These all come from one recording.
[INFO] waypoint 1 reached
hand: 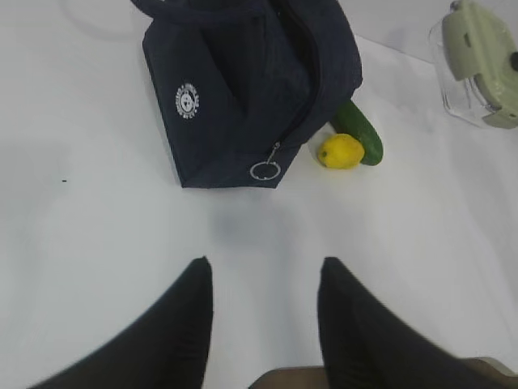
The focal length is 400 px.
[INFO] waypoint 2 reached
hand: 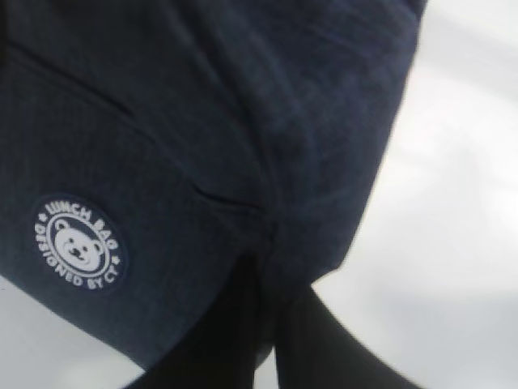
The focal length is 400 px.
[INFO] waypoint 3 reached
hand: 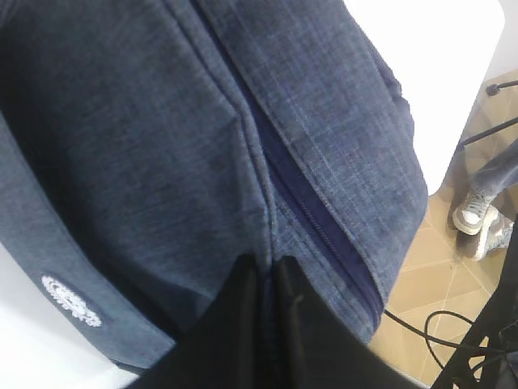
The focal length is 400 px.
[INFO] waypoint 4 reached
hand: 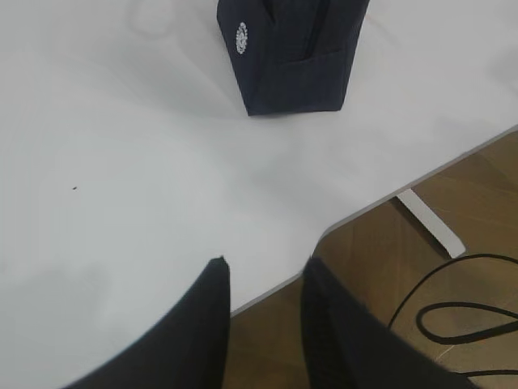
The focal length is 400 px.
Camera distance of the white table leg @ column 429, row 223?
Roughly 1.139 m

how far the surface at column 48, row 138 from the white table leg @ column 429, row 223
Roughly 1.009 m

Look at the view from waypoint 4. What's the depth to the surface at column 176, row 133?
Roughly 0.470 m

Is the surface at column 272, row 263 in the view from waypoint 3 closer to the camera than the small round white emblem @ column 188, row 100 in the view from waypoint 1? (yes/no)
Yes

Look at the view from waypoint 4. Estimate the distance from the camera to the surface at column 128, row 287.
Roughly 0.367 m

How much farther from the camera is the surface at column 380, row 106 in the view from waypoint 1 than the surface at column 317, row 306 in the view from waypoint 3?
0.558 m

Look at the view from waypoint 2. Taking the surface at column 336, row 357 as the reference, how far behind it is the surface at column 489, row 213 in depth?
Roughly 0.200 m

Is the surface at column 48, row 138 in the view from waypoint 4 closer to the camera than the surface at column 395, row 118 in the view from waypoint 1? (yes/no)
Yes

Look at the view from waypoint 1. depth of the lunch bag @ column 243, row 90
Roughly 0.332 m

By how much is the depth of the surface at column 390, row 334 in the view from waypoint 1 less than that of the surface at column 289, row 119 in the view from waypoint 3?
0.038 m

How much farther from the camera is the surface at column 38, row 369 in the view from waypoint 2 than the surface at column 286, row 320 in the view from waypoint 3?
0.121 m

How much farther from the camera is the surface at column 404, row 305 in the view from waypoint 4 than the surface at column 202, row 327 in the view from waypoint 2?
0.979 m

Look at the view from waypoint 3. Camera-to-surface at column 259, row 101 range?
Roughly 0.114 m

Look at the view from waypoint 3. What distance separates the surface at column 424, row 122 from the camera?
Roughly 0.477 m

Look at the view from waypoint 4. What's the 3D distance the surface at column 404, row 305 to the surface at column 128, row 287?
Roughly 0.887 m

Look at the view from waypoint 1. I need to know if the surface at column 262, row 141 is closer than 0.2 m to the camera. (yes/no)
No

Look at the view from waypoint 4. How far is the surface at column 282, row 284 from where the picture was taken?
Roughly 0.382 m

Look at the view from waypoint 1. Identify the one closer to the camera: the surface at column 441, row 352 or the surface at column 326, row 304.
The surface at column 441, row 352

